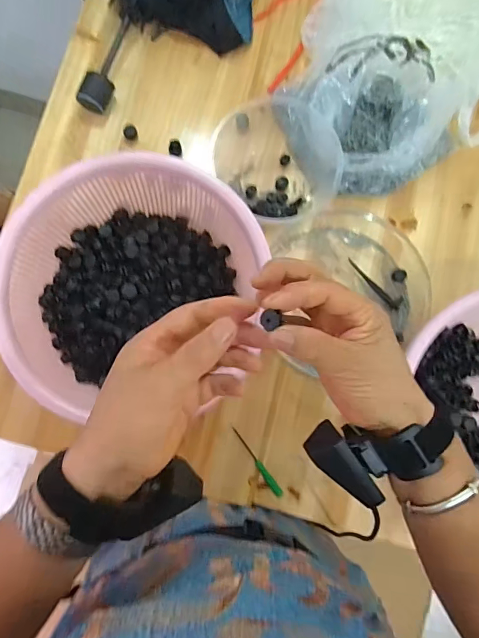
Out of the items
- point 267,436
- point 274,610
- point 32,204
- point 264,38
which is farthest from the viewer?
point 264,38

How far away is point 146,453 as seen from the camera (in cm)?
26.9

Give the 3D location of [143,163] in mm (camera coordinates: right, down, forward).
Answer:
(-101, -164, 468)

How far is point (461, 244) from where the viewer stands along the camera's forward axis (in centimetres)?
57.1

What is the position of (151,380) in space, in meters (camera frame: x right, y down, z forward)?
(-0.052, 0.037, 0.266)

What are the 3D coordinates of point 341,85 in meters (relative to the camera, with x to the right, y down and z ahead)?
(0.118, -0.269, 0.514)

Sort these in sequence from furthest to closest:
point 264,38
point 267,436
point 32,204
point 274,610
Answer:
1. point 264,38
2. point 267,436
3. point 32,204
4. point 274,610

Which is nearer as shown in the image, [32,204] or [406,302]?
[32,204]

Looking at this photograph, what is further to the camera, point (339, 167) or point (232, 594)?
point (339, 167)

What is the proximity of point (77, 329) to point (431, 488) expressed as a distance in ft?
1.252

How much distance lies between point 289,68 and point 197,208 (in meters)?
0.234

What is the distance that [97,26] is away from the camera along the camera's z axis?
0.589 meters

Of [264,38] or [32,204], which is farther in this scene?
[264,38]

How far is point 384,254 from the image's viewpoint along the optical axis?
0.565 metres

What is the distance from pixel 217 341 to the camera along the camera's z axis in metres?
0.277

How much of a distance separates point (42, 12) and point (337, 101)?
3.778 ft

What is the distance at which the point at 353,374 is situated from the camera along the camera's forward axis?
28.9cm

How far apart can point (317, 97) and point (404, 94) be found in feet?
0.365

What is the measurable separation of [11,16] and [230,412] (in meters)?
1.322

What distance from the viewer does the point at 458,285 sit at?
561mm

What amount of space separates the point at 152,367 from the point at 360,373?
13.3 cm

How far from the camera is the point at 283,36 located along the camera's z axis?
0.603 meters

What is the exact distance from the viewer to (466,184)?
582 mm
